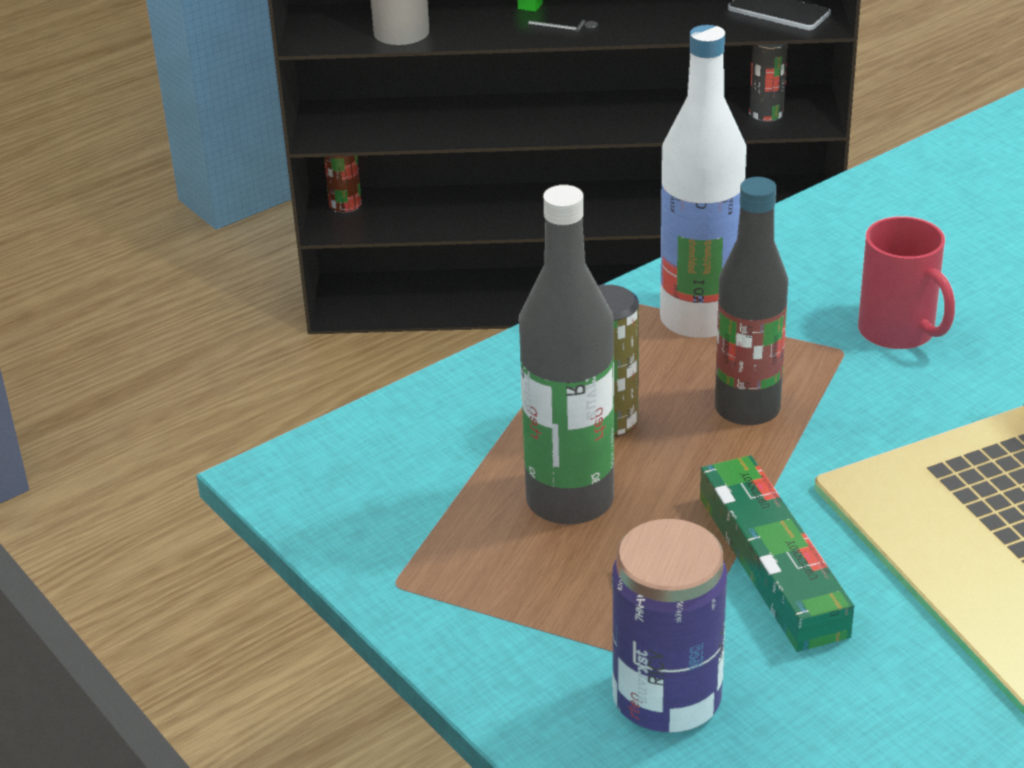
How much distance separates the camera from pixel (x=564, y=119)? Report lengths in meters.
Approx. 3.05 metres.
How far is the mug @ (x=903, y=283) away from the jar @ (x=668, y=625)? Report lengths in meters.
Approx. 0.54 metres.
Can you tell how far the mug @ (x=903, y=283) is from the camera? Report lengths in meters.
Approx. 1.78 metres.
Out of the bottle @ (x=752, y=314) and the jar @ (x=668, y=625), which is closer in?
The jar.
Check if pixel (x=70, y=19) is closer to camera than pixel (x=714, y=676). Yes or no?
No.
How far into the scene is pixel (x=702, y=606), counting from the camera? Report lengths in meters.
Approx. 1.37 metres.
